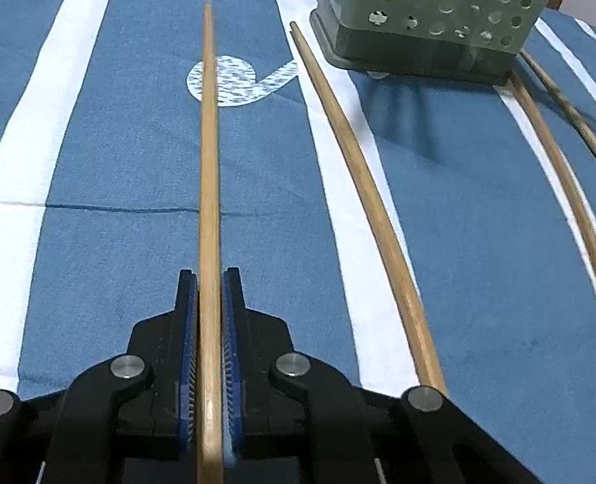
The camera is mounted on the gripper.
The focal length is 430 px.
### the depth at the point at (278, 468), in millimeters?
around 111 millimeters

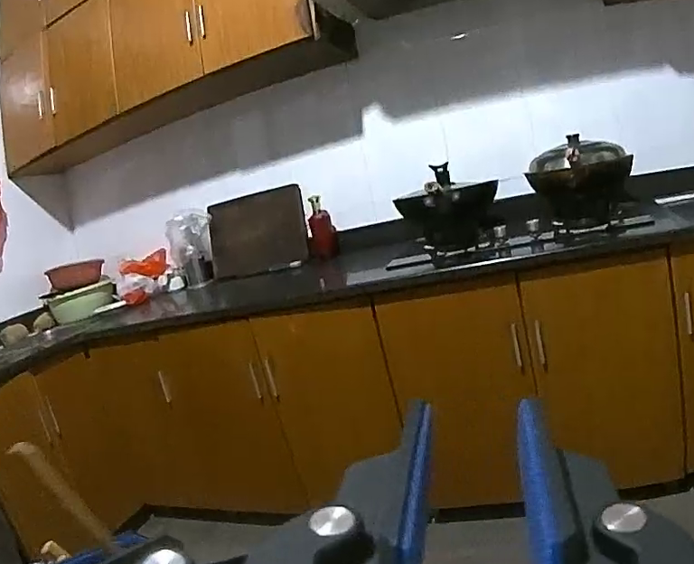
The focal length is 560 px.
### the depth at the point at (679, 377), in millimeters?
around 1205 millimeters

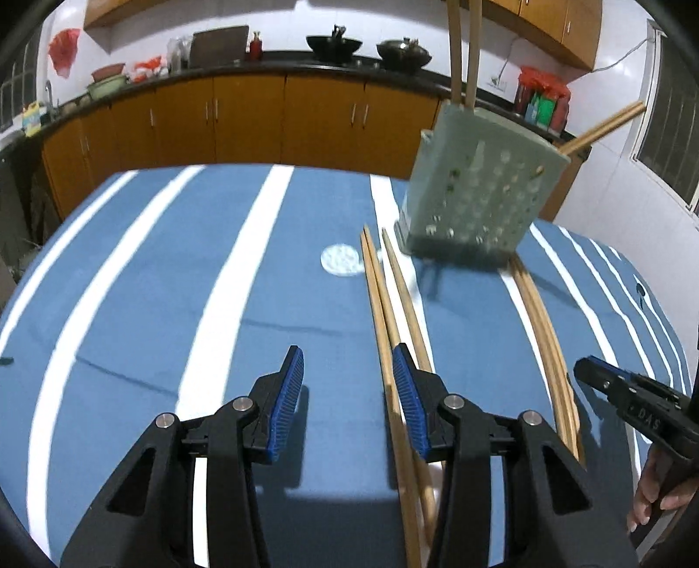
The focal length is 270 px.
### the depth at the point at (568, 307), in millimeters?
around 241 millimeters

